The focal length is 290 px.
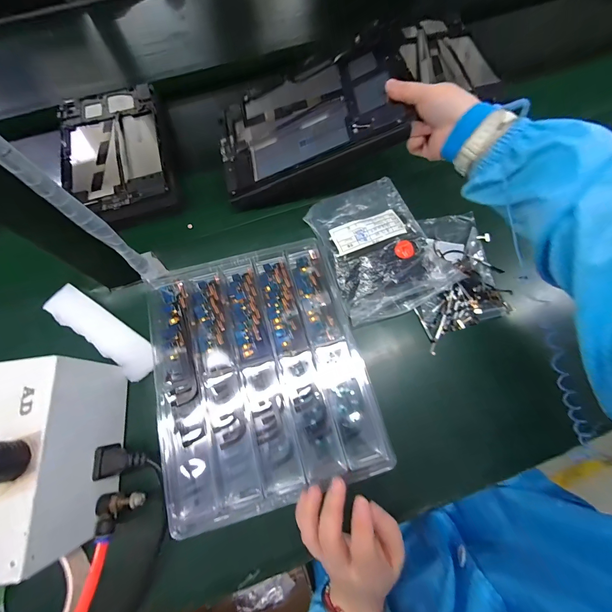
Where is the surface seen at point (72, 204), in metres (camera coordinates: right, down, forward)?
(-0.205, -0.089, 0.251)

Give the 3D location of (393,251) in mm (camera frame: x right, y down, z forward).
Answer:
(111, -70, 369)

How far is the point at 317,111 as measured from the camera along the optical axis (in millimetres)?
361

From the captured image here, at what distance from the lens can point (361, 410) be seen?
1.026 ft

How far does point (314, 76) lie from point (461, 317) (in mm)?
358

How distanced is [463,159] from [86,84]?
3.157ft

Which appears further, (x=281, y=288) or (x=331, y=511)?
(x=281, y=288)

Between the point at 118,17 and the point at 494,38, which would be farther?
the point at 494,38

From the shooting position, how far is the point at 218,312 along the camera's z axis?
1.145 ft

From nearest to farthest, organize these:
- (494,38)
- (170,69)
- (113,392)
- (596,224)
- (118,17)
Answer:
(596,224) → (113,392) → (118,17) → (170,69) → (494,38)

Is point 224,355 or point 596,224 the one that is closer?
point 596,224

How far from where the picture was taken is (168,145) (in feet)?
1.444

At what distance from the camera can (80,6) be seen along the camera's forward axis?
23.78 inches

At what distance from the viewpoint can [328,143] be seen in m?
0.350

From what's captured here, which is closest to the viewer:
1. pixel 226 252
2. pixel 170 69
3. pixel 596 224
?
pixel 596 224

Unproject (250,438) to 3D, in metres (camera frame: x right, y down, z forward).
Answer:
(-0.056, 0.135, 0.299)

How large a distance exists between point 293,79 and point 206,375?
0.393 m

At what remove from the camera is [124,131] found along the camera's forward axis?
446mm

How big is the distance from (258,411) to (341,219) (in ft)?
0.885

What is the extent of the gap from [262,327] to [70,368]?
18.2 cm

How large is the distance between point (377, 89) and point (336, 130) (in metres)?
0.065

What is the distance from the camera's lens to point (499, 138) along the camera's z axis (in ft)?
0.858

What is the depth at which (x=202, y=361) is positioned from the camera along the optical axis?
1.066 ft
